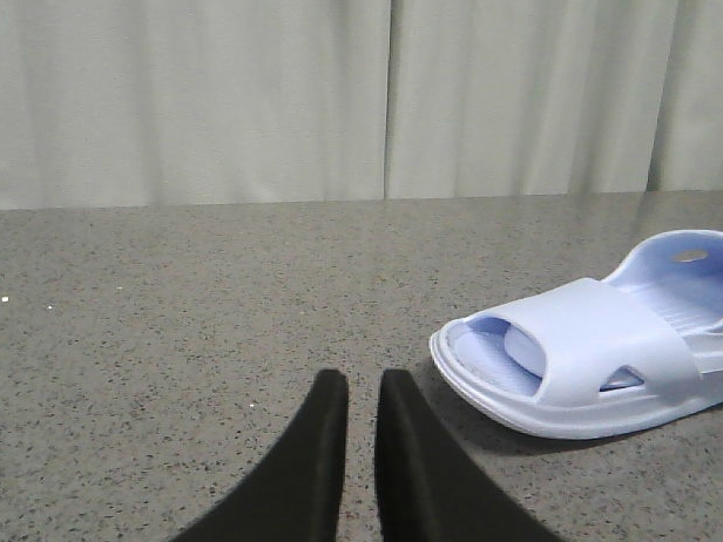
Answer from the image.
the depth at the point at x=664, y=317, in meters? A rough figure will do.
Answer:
0.37
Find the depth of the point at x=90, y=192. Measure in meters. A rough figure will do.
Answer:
0.58
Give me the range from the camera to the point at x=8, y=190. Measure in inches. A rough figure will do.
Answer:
22
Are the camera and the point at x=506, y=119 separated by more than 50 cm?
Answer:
yes
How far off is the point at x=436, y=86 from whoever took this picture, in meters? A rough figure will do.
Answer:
0.64
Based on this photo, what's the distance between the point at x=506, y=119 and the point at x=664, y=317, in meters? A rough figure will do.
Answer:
0.40
